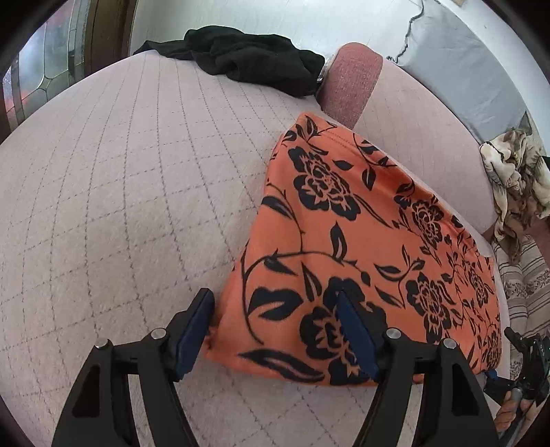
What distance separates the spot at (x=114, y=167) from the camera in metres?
0.141 m

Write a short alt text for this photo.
A patterned cloth lies on a quilted seat in front of a black gripper, with a dark garment and a bolster behind it.

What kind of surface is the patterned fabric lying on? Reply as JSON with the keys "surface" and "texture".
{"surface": "couch or cushioned seat", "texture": "quilted"}

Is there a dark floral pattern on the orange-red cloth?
Yes, there is.

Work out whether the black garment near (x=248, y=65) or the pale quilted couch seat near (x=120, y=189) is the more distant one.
The black garment

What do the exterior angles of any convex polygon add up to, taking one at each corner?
They always add up to 360 degrees.

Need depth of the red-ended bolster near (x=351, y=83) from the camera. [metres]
0.353 m

